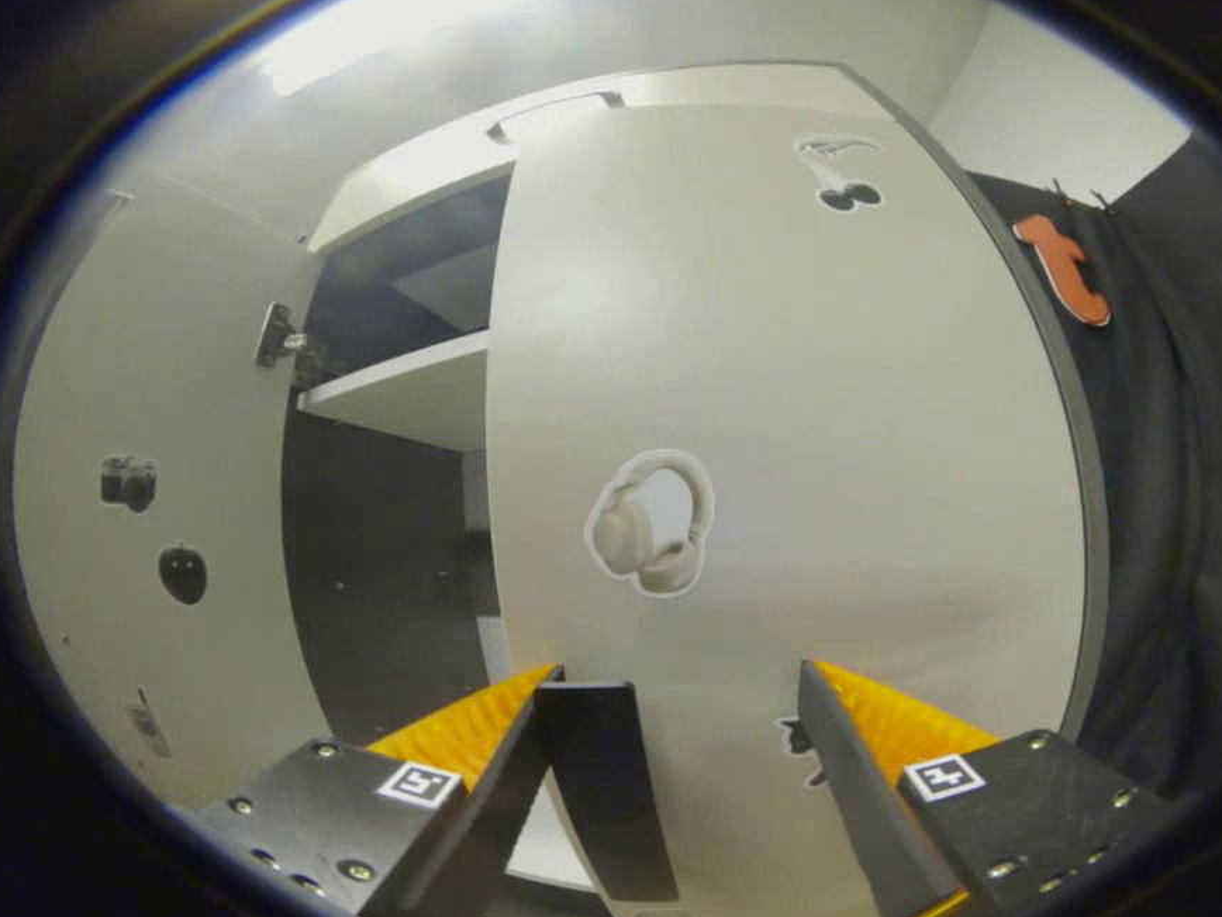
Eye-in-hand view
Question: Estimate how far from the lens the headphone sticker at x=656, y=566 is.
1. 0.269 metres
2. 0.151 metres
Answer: 2

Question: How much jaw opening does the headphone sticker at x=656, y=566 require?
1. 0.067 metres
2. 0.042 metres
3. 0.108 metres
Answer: 2

